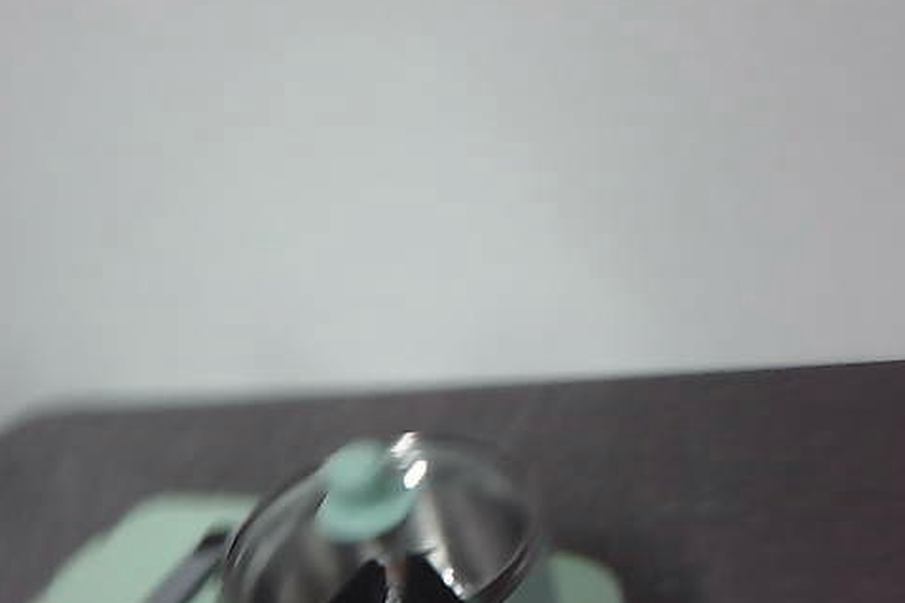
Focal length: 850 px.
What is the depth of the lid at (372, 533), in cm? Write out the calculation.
Actual span ~ 15.4 cm
Endpoints: (227, 557), (529, 509)
Apparent span = sqrt((529 - 227)**2 + (557 - 509)**2) = 306 px
Distance from the camera = focal length * actual span / apparent span = 850 * 15.4 / 306 = 42.8 cm
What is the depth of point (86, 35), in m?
0.808
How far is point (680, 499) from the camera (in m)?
0.604
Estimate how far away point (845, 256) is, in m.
0.652
